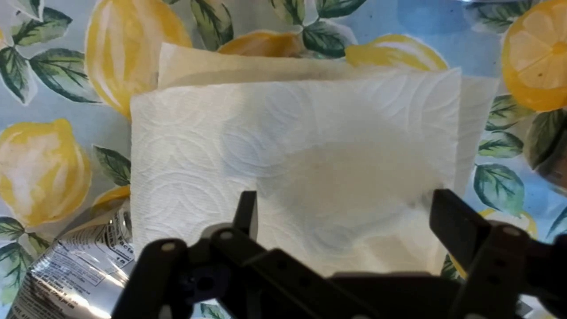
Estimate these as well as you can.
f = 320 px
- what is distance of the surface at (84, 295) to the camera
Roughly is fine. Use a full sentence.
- From the lens, the surface at (84, 295) is about 23 centimetres away.
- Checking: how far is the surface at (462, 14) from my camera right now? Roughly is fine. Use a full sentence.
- Along the camera's viewing axis, the surface at (462, 14) is 21 centimetres out.
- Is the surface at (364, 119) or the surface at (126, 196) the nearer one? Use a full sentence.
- The surface at (364, 119) and the surface at (126, 196) differ in depth, and the closer of them is the surface at (364, 119).
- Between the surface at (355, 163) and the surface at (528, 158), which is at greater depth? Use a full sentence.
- In terms of distance to the camera, between the surface at (355, 163) and the surface at (528, 158) the larger belongs to the surface at (528, 158).
